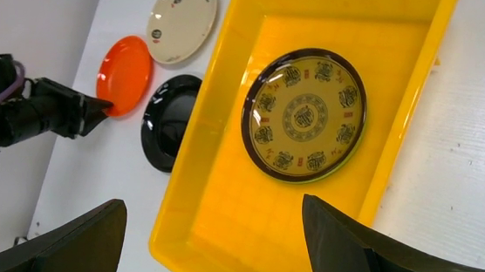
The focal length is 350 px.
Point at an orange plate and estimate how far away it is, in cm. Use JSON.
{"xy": [126, 68], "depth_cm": 63.1}
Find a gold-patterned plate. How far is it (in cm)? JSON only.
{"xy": [304, 107], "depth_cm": 39.0}
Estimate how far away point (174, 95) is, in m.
0.534
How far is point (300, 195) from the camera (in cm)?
39.4
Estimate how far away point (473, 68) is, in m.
0.316
